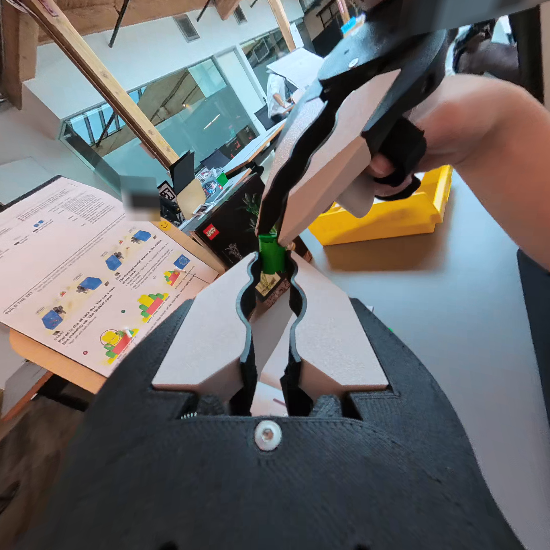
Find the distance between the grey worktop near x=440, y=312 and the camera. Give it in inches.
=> About 13.8 in.
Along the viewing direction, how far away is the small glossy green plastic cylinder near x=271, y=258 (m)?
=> About 0.136 m.
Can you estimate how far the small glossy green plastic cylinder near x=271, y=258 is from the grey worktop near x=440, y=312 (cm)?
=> About 33.8 cm.
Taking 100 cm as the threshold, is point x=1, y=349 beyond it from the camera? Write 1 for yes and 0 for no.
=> 1
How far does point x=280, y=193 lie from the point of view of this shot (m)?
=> About 0.141 m.
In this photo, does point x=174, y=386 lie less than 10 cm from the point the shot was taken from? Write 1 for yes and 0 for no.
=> 1
